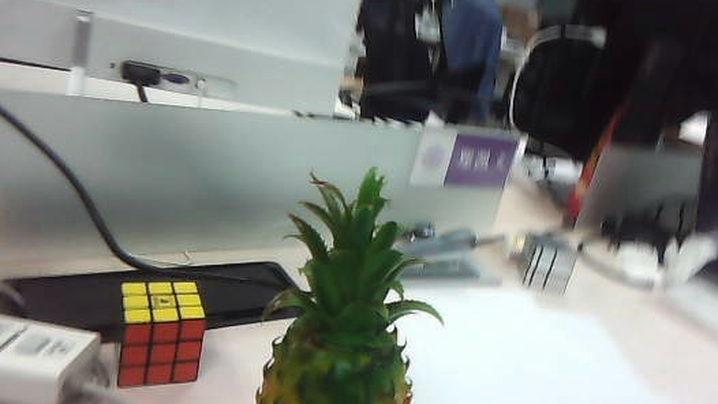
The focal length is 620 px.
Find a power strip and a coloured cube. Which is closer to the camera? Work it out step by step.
Power strip: at (30, 359), depth ≈ 41.2 cm
Coloured cube: at (164, 317), depth ≈ 47.0 cm
Compare the depths: 41.2 < 47.0
Closer to the camera: power strip
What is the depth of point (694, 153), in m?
1.179
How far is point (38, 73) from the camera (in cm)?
73.2
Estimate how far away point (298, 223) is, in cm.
37.2
